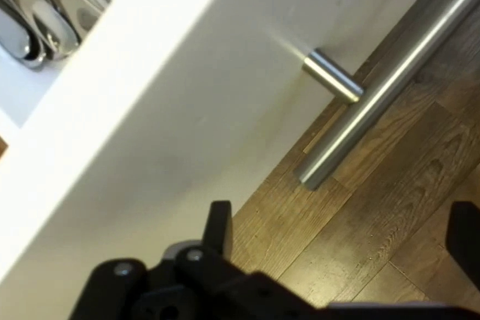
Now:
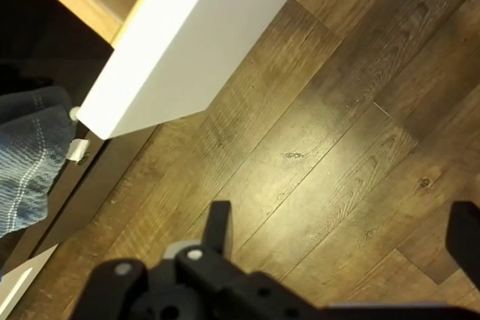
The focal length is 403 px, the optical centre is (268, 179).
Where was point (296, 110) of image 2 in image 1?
[303, 264]
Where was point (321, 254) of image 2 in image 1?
out of view
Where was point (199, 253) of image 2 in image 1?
on the gripper
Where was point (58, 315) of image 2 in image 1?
out of view
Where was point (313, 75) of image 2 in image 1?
[321, 227]
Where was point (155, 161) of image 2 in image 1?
hidden
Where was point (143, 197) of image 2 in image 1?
out of view
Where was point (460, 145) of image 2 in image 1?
out of view
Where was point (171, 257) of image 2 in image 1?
on the gripper
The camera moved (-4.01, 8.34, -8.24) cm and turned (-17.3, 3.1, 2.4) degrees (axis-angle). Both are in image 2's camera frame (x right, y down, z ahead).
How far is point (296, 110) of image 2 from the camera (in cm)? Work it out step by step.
Match in image 1: (303, 264)
Lens distortion: small
Without the rotation = (303, 264) rotated by (17.3, -3.1, -2.4) degrees = (281, 140)
Parallax in y = 140 - 110 = 30 px
Pixels from centre = 140 - 179 = -39 px
Depth = (focal length * move down - pixels from centre * move ahead) / parallax = (403 * 8.34 - (-39) * (-8.24)) / 30 = (3361.02 - 321.36) / 30 = 3039.66 / 30 = 101.3 cm
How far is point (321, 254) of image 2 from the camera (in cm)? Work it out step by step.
Match in image 1: out of view, so can't triangulate
Depth ≈ 112.0 cm
